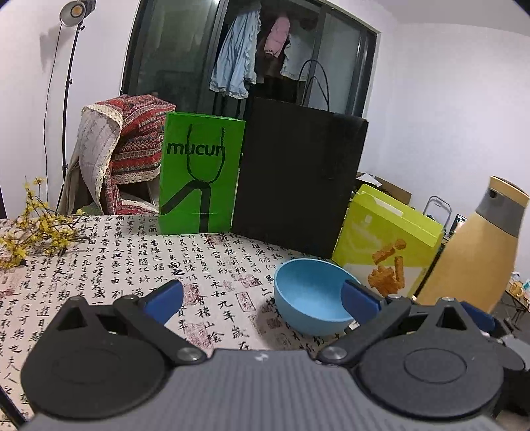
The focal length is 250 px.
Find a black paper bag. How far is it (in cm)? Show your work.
Position in the image: (298, 179)
Endpoints: (240, 165), (351, 190)
Span in pixels = √((351 − 240)² + (190 − 165)²) = 114 px
Real span ≈ 26.0 cm
Depth = focal length × real span ÷ span in pixels = 250 × 26.0 ÷ 114 = 57.0 cm
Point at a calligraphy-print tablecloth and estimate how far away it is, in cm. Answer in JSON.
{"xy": [132, 265], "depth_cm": 43.0}
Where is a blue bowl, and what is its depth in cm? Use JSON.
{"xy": [311, 298], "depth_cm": 42.7}
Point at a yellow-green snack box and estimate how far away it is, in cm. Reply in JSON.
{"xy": [384, 245], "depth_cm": 46.1}
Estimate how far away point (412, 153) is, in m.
2.302
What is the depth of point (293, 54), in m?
2.533
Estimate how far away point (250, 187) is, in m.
0.576
